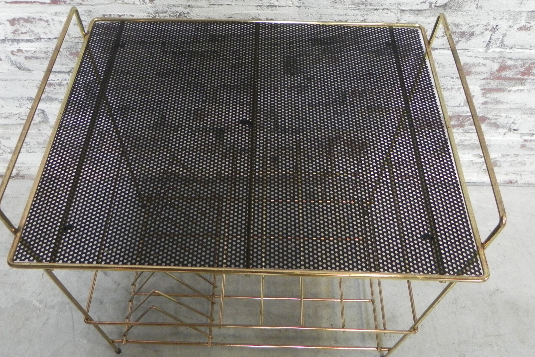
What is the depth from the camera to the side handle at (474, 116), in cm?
56.8
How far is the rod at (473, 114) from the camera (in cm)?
56.8
